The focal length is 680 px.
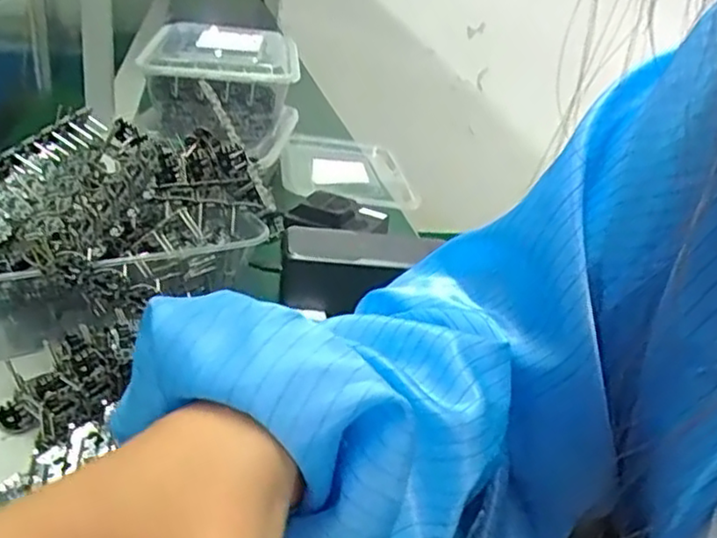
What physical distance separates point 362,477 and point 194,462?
0.044 m

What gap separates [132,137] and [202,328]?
0.391 metres

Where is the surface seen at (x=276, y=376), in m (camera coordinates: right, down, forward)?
(-0.019, 0.025, 0.156)

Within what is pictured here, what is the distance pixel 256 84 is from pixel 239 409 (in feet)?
1.639

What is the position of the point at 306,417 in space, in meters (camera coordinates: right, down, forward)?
(-0.012, 0.034, 0.154)

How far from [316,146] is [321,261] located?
1.395 ft

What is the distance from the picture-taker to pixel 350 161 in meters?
0.843

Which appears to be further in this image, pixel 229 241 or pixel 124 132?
pixel 124 132

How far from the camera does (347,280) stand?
49.3 centimetres

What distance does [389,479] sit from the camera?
16.5 centimetres

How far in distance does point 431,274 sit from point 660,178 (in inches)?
5.58

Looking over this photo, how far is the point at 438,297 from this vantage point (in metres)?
0.317

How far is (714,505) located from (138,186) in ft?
1.215

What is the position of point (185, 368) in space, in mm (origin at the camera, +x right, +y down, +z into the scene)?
(-42, 24, 161)

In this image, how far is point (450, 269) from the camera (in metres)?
0.343

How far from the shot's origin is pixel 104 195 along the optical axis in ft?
1.338

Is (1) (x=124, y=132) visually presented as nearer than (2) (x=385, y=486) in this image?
No

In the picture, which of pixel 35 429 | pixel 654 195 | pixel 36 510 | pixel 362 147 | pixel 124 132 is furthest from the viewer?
pixel 362 147

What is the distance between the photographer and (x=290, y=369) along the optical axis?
0.158 metres

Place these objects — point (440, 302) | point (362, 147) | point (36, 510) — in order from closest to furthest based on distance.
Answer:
1. point (36, 510)
2. point (440, 302)
3. point (362, 147)

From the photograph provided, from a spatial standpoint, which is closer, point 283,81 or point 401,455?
point 401,455

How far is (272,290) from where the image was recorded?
530 millimetres

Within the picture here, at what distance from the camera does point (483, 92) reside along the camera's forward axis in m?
2.148
